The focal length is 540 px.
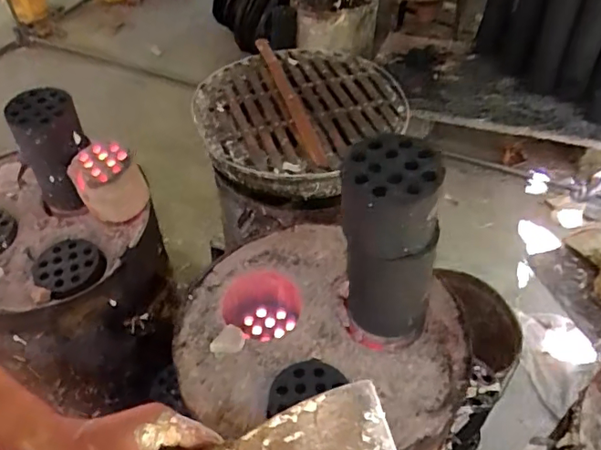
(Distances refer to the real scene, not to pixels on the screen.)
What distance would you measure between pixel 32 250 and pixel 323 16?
183.6 centimetres

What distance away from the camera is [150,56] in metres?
2.654

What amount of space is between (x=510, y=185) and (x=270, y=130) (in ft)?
5.054

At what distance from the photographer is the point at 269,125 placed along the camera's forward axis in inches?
38.34

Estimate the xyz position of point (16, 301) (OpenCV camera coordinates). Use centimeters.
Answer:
(-40.8, 11.1, 76.3)

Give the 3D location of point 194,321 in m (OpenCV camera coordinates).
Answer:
(-0.141, 0.128, 0.719)

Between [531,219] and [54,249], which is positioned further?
[531,219]

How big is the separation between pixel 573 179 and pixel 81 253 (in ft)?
6.455

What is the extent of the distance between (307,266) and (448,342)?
214 millimetres

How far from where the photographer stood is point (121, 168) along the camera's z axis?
79.7 centimetres

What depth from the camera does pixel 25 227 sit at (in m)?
0.868

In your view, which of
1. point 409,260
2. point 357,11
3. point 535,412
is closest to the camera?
point 409,260

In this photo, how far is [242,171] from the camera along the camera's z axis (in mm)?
887

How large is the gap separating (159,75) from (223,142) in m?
1.756

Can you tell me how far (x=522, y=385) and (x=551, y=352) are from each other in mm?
128

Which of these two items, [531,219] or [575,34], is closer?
[531,219]

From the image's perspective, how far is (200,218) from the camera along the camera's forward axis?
1.829 m

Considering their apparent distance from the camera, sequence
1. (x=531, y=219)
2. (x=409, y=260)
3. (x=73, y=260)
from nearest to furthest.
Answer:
(x=409, y=260) < (x=73, y=260) < (x=531, y=219)

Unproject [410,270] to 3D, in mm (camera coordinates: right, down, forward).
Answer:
(116, 48, 579)

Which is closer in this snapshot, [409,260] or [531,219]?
[409,260]

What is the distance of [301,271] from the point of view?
781 mm

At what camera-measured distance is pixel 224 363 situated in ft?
2.249

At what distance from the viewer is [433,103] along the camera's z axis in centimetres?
205.6
